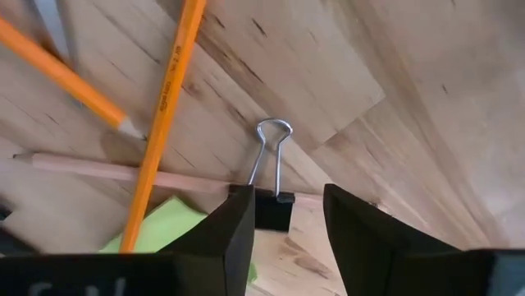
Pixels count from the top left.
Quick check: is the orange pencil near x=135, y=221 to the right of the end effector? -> No
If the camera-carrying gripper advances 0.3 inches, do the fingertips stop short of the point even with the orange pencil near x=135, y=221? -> Yes
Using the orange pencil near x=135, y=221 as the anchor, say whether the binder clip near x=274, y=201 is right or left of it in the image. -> Right
